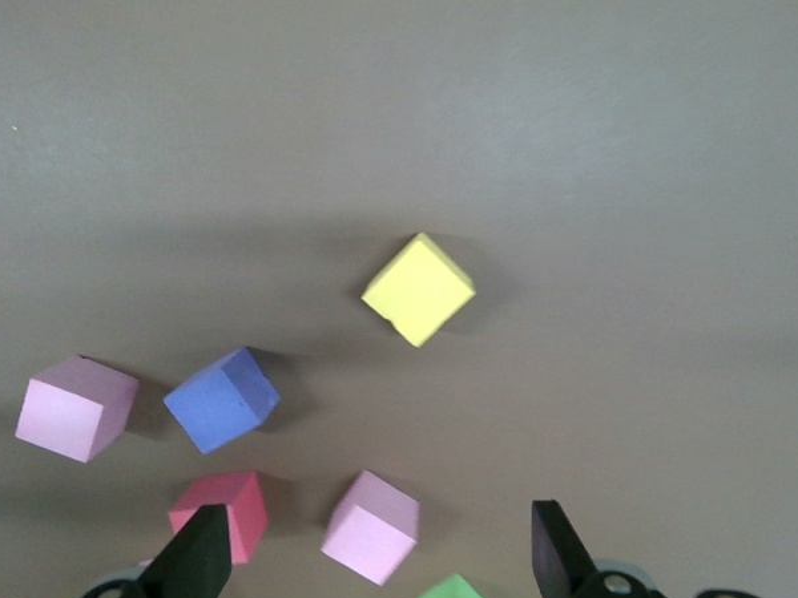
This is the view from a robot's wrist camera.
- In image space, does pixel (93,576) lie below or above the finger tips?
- below
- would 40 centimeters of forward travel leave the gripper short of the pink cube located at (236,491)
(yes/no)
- no
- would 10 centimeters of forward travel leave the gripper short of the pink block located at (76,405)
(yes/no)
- yes
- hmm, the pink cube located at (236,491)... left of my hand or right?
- left
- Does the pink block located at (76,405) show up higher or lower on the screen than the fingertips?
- higher
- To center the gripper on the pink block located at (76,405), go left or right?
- left
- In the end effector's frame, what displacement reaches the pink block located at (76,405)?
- left 26.9 centimeters; down 4.1 centimeters; forward 26.0 centimeters
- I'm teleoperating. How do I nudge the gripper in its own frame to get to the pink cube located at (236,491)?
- left 15.0 centimeters; down 13.0 centimeters; forward 29.2 centimeters
